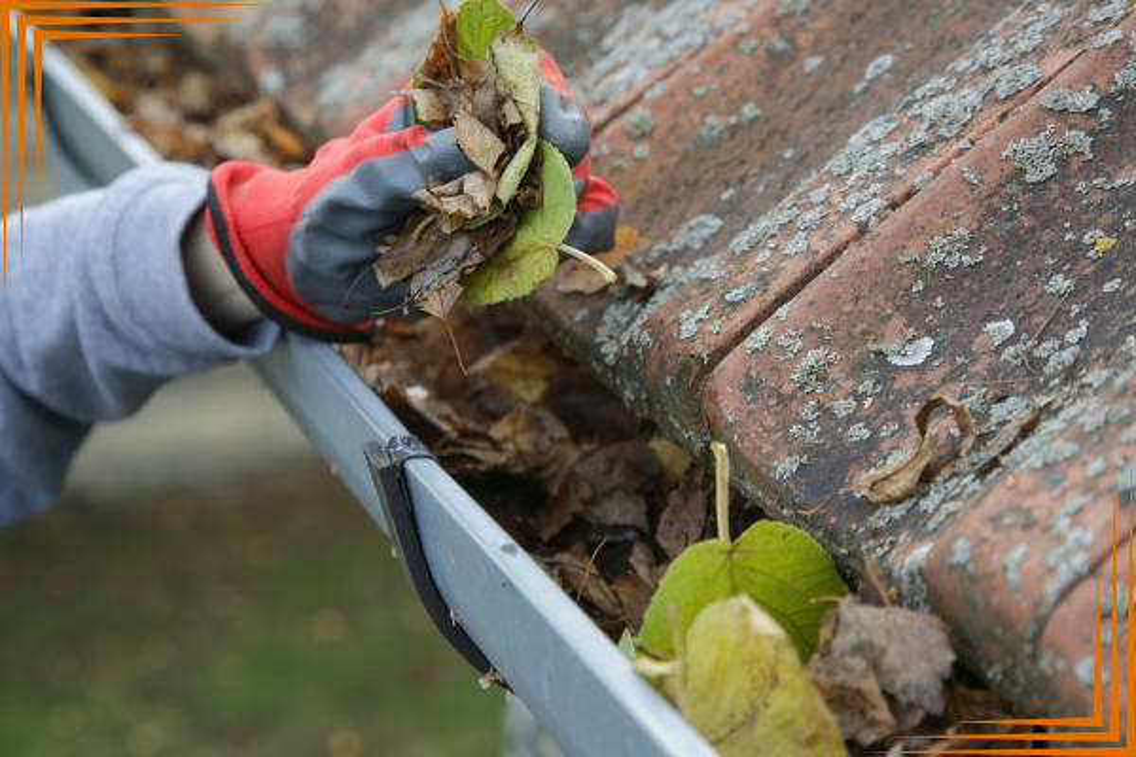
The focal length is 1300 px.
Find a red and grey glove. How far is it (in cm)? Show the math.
Pixel: (366, 209)
Edges: (226, 258), (589, 140)
Apparent size = sqrt((589 - 226)^2 + (258 - 140)^2) = 382 px
Physical size: about 16.1 cm
Depth = focal length * physical size / apparent size = 1300 * 16.1 / 382 = 54.8 cm
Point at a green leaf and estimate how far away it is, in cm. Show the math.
Pixel: (752, 574)
Edges: (652, 598), (835, 570)
Apparent size = sqrt((835 - 652)^2 + (598 - 570)^2) = 185 px
Physical size: about 6.3 cm
Depth = focal length * physical size / apparent size = 1300 * 6.3 / 185 = 44.3 cm
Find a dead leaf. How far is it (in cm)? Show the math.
Pixel: (917, 460)
Edges: (805, 515), (972, 419)
Apparent size = sqrt((972 - 805)^2 + (515 - 419)^2) = 193 px
Physical size: about 6.7 cm
Depth = focal length * physical size / apparent size = 1300 * 6.7 / 193 = 45.1 cm
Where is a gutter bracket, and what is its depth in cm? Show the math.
Pixel: (411, 542)
Edges: (377, 441), (506, 689)
Apparent size = sqrt((506 - 377)^2 + (689 - 441)^2) = 280 px
Physical size: about 11.0 cm
Depth = focal length * physical size / apparent size = 1300 * 11.0 / 280 = 51.1 cm
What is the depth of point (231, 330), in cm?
63.8
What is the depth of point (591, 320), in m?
0.568
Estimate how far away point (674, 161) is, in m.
0.615
